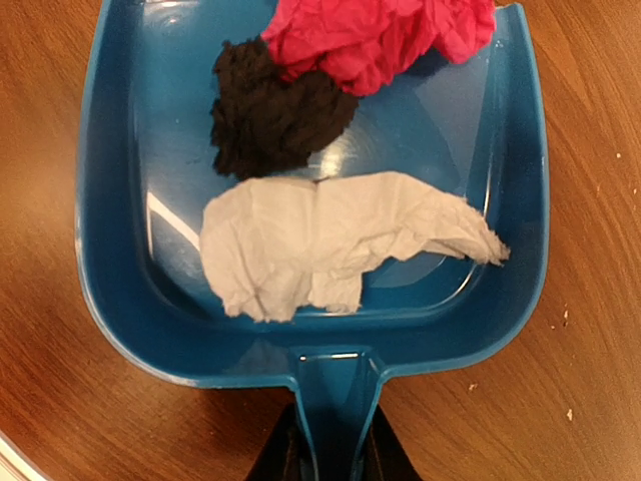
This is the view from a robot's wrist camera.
Is it more than 56 mm from the camera to point [204, 172]?
a) No b) Yes
=> b
Which of these is closer to the viewer: point [596, 155] or point [235, 55]?
a) point [596, 155] b) point [235, 55]
=> b
depth of point [299, 292]
a) 79 mm b) 112 mm c) 56 mm
=> a
Estimate the distance that separates point [167, 434] and point [235, 55].
a) 178 mm b) 113 mm
=> b
Say the depth of point [167, 434].
a) 90 mm b) 149 mm
=> a
What is the depth value of point [490, 221]?
a) 43 mm b) 96 mm c) 64 mm
=> b
What is the distance between the camera and point [259, 407]?
a) 48 mm b) 25 mm c) 94 mm d) 182 mm
=> c
